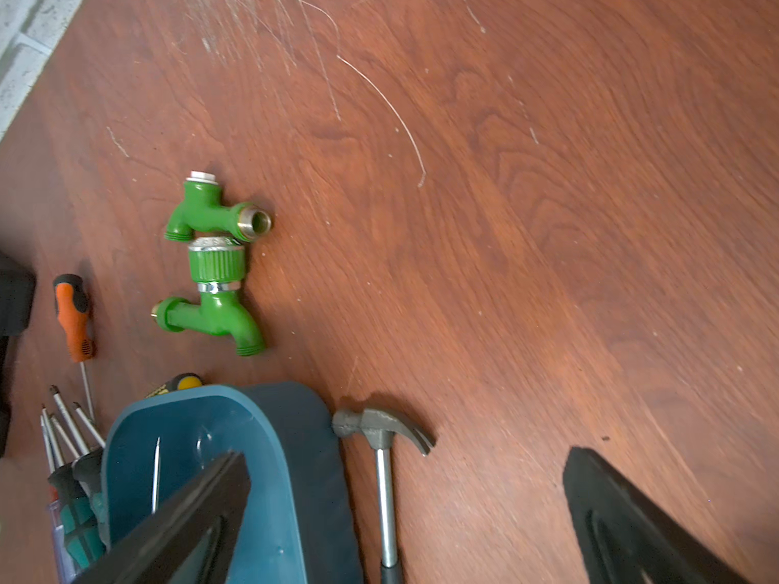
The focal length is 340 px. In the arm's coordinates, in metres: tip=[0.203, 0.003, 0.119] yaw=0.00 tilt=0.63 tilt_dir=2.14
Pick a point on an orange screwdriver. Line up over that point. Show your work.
Orange screwdriver: at (72, 303)
Going straight down, the gripper lands at: (485, 385)
Error right in the picture ≈ -0.403 m
Error up in the picture ≈ 0.038 m
Picture right, in the arm's axes = (cos(yaw), sin(yaw)) = (cos(0.00), sin(0.00)) = (1.000, 0.000)
Picture up, in the arm's axes = (-sin(yaw), cos(yaw)) = (0.000, 1.000)
Move = error right × picture right + error up × picture up = -0.403 × (1.000, 0.000) + 0.038 × (0.000, 1.000) = (-0.403, 0.038) m
Goal = tip + move = (0.203, 0.003) + (-0.403, 0.038) = (-0.200, 0.041) m
Length of the move = √((-0.403)² + 0.038²) = 0.405 m
Lined up to begin with (within 0.02 m)? 0.405 ≥ 0.02, so no
